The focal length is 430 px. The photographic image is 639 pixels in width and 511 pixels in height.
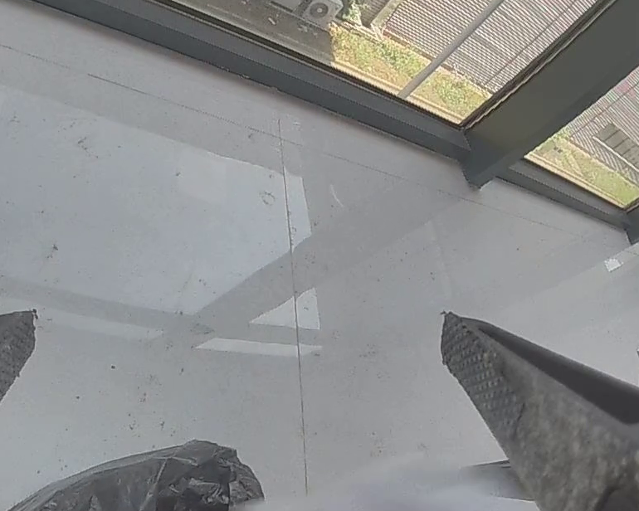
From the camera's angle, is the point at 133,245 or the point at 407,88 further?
the point at 407,88

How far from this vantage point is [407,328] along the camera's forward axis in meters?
0.88

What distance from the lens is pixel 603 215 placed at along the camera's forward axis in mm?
1943

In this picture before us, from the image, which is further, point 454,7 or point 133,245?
point 454,7

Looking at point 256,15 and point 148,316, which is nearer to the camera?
point 148,316

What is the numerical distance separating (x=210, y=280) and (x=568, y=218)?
1556mm

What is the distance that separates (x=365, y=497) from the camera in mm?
686

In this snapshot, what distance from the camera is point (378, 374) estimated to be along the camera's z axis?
2.596ft

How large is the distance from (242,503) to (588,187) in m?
1.97

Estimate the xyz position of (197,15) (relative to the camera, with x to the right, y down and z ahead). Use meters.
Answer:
(-0.242, -0.484, 0.761)

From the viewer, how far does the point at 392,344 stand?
838mm

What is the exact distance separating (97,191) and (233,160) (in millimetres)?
267

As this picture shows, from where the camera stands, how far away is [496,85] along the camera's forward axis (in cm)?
113.8

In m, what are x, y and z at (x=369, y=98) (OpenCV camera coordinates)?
(0.133, -0.377, 1.025)

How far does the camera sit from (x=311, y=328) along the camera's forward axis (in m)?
0.74

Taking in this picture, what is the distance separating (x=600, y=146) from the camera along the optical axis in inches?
59.40

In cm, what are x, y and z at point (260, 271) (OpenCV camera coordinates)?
(-9.4, 2.7, 71.6)

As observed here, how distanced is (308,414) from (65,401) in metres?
0.35

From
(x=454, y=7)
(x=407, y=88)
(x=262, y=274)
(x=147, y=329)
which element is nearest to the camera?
(x=147, y=329)

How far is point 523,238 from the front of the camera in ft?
4.42

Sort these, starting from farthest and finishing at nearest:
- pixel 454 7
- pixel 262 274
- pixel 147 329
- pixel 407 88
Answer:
pixel 407 88, pixel 454 7, pixel 262 274, pixel 147 329

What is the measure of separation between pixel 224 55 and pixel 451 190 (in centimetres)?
72.0

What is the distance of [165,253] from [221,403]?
22.7 centimetres
